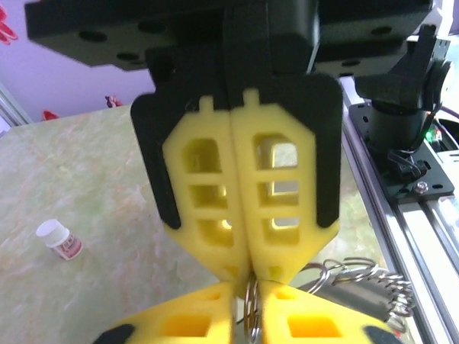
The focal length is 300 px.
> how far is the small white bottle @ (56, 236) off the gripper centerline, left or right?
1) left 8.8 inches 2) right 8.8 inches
1)
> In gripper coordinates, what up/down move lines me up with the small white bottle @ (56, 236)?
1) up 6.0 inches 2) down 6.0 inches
2)
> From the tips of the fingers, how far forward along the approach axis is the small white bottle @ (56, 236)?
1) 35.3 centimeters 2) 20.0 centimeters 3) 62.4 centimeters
2)
